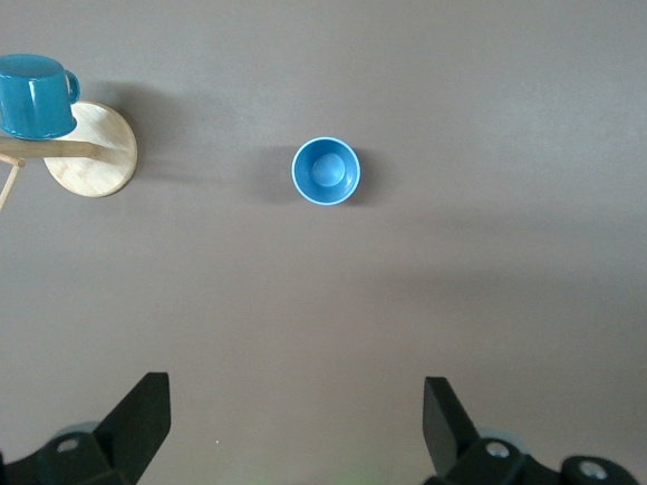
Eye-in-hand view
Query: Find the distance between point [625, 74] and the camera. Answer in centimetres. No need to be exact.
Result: 56
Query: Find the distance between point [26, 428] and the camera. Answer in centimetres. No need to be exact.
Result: 69
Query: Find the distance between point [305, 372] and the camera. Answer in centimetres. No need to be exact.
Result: 66
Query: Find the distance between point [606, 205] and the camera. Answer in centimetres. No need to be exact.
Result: 60
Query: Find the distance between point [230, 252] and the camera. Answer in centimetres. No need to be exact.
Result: 63
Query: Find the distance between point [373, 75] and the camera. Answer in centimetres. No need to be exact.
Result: 57
